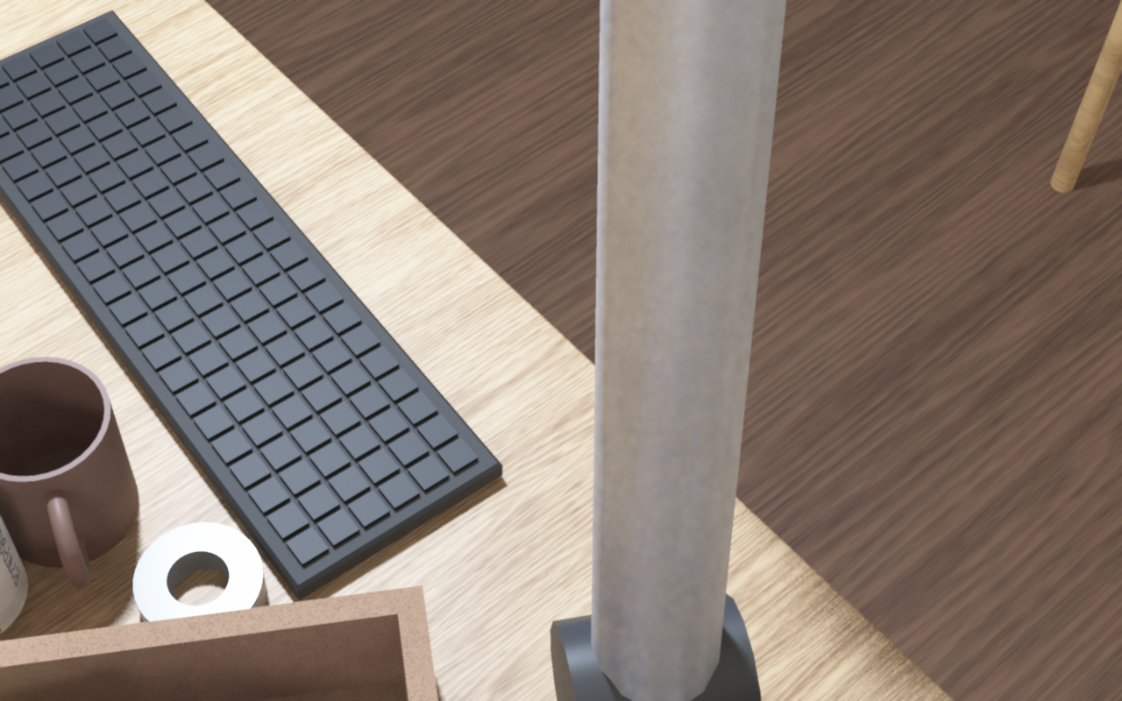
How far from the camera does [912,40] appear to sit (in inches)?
88.52

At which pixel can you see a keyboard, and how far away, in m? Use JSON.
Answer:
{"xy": [225, 309], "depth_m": 0.986}

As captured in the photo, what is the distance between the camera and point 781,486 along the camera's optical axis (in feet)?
6.046

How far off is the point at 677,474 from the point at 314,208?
1.614ft

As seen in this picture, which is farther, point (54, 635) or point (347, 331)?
point (347, 331)

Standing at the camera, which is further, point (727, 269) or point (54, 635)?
point (54, 635)

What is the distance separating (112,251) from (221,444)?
0.504ft

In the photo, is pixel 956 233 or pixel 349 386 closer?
pixel 349 386

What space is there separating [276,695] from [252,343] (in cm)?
21.0

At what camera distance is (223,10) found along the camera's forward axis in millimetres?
2241

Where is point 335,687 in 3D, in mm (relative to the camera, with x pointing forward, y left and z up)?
(864, 113, -168)

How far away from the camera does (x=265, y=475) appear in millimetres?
923

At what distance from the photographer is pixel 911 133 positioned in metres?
2.151

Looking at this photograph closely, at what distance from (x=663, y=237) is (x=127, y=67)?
64.8cm

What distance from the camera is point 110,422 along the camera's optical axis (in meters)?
0.860

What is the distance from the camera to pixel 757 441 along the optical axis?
73.86 inches

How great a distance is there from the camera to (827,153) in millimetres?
2127

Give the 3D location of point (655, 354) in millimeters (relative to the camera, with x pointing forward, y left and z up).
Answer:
(580, -32, -1)
